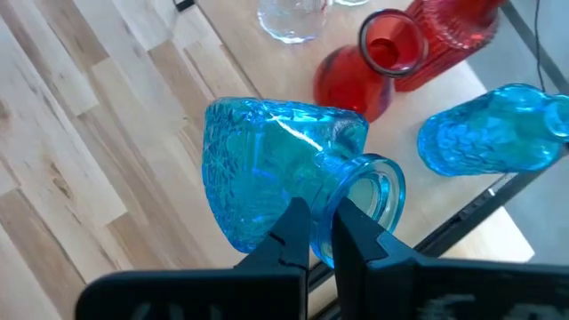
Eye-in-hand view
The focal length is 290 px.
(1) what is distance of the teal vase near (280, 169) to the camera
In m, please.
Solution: Around 0.122 metres.
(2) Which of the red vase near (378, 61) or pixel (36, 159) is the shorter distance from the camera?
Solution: I'd say the red vase near (378, 61).
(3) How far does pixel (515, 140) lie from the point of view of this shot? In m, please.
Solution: 0.194 metres from the camera.
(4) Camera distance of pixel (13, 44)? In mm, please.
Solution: About 378 millimetres.
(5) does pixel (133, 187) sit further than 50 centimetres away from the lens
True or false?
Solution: False.
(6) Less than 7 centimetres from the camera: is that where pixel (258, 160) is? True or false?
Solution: False.
